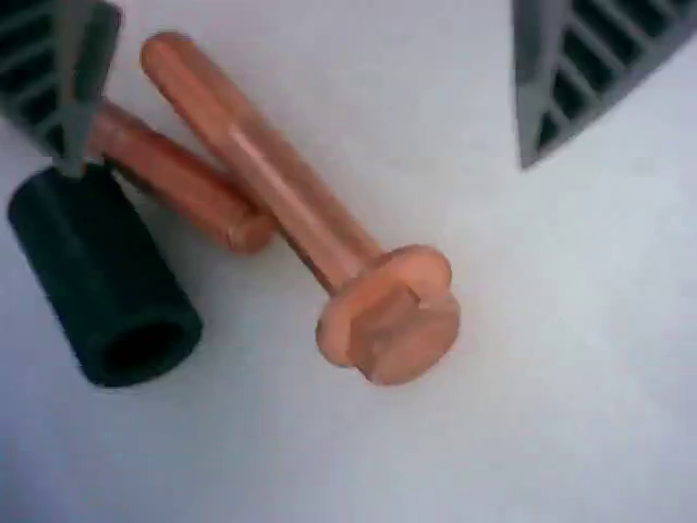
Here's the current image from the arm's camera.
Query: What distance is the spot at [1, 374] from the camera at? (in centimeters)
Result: 14.1 centimeters
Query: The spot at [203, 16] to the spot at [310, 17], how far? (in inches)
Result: 1.3 inches
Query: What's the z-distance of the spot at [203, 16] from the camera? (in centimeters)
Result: 14.4 centimeters
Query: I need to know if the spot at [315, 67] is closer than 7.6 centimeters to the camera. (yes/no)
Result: no
